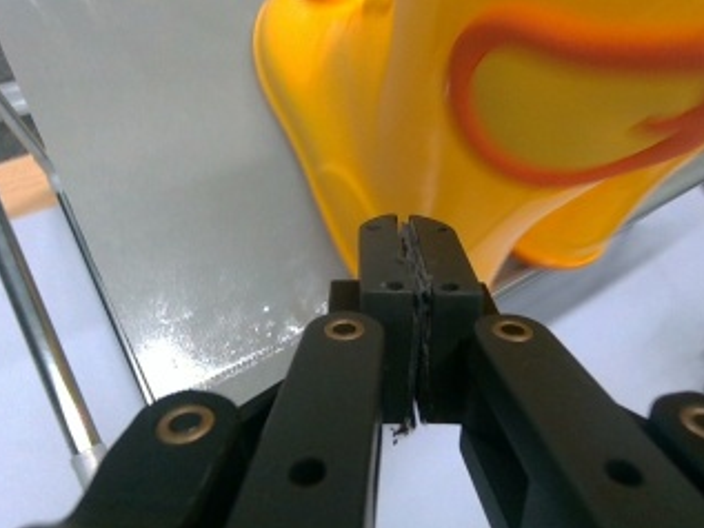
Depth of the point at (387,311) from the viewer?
about 8.4 centimeters

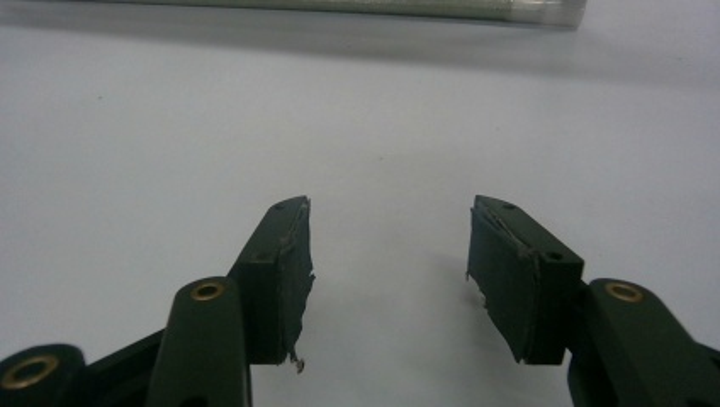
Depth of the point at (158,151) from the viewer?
about 17.6 centimeters

